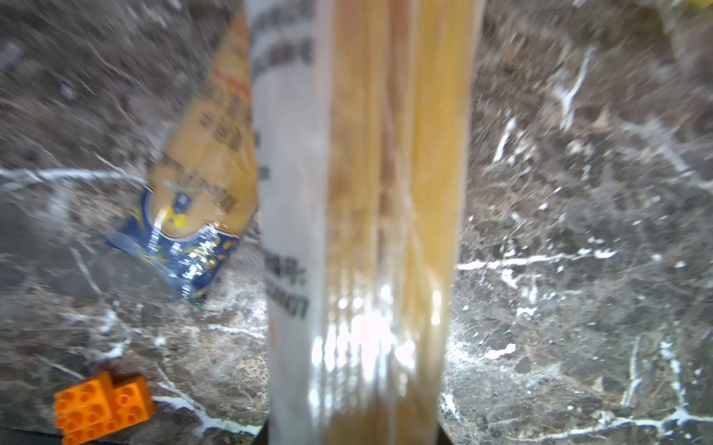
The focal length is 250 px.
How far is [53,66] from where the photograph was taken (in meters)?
0.192

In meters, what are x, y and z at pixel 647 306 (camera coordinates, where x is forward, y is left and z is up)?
(0.250, -0.298, -0.085)

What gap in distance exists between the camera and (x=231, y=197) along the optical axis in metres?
0.178

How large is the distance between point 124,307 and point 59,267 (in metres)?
0.058

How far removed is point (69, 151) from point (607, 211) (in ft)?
1.551

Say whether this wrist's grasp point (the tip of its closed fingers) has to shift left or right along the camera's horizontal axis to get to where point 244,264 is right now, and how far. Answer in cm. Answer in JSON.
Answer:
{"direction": "left", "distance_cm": 9.0}

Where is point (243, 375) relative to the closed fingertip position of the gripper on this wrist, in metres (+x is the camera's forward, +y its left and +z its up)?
(0.124, 0.094, -0.081)

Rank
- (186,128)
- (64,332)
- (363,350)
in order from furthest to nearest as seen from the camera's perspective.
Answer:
(64,332)
(186,128)
(363,350)

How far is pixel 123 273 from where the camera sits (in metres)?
0.205

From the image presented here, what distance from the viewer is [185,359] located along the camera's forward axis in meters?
0.214

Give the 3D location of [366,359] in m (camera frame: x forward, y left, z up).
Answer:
(0.062, -0.004, -0.033)

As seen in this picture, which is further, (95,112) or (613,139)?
(613,139)

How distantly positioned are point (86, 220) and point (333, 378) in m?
0.252

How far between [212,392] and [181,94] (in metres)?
0.237

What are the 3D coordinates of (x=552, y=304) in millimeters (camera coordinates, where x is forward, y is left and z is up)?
(241, -195, -80)

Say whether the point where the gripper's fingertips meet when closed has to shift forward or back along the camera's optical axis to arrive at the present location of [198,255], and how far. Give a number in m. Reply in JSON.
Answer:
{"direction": "forward", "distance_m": 0.083}

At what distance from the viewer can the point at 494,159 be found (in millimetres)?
227

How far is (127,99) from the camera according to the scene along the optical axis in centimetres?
19.8

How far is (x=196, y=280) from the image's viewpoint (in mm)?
181

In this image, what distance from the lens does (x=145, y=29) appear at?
7.70 inches

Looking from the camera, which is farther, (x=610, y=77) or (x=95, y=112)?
(x=610, y=77)

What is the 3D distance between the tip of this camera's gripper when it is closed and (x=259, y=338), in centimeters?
15.3

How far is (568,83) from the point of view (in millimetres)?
229

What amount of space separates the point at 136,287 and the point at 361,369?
23.2cm

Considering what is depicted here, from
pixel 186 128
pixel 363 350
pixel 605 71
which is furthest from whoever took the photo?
pixel 605 71

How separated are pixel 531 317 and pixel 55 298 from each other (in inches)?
16.35
